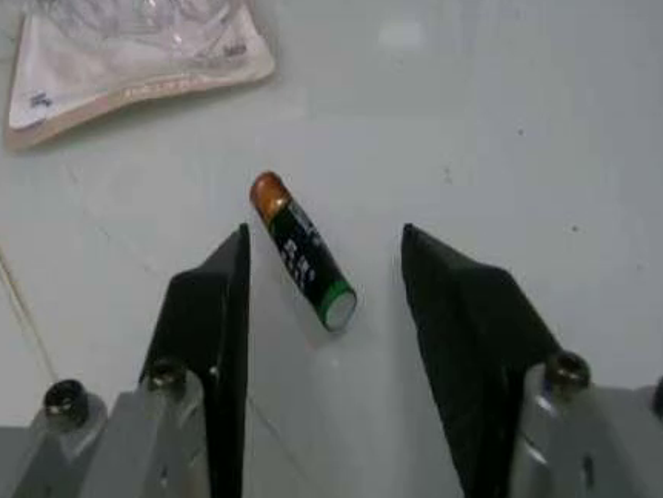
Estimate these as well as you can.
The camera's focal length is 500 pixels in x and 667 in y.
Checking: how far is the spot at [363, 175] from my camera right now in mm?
137 mm.
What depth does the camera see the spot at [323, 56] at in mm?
171 mm.
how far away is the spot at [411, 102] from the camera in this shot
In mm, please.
154 mm.
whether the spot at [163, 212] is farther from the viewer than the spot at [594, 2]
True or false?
False.
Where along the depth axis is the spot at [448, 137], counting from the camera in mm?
145 mm.
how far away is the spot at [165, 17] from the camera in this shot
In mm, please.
194 mm.
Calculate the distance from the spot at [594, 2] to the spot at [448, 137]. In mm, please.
82 mm.
